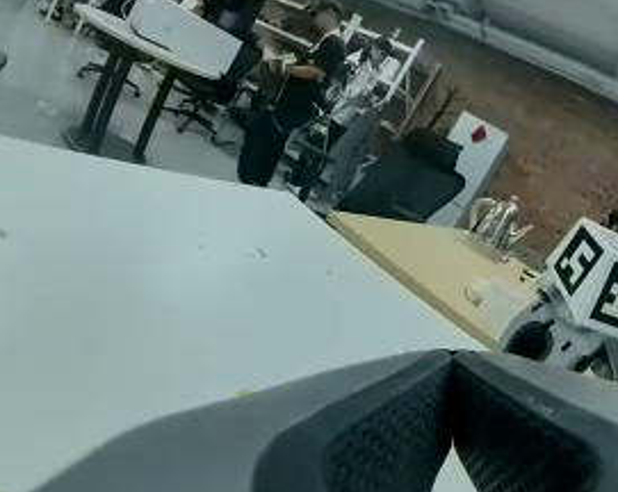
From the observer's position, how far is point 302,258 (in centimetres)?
48.5

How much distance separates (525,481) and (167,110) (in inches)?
155.44

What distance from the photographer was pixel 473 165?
287.9 centimetres

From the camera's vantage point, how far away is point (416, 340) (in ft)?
1.357

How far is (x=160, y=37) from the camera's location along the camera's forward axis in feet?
6.067

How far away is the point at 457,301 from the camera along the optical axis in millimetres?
584

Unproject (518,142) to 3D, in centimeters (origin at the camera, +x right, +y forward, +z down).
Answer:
(216.7, 306.2, -108.4)

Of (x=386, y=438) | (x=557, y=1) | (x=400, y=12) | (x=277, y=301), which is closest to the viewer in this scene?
(x=386, y=438)

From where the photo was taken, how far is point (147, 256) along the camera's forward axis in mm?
340

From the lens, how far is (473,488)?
0.232 meters

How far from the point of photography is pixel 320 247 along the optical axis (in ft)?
1.785

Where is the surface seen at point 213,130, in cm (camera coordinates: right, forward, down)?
(-104.2, 365.7, -115.9)

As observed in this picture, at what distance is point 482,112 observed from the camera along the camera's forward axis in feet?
10.668

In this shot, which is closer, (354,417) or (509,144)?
(354,417)

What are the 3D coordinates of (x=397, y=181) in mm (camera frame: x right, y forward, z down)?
(421, 1631, -314)

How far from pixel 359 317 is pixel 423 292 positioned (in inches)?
8.60

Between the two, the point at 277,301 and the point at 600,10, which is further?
the point at 600,10

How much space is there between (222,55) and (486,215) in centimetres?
185.1

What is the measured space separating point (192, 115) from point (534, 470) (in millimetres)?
3836

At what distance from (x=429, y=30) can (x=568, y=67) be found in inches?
70.08

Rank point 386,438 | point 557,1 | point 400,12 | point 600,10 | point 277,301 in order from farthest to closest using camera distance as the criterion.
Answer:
point 400,12, point 557,1, point 600,10, point 277,301, point 386,438

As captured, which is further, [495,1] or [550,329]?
[495,1]

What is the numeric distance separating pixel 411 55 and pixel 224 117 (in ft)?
6.881
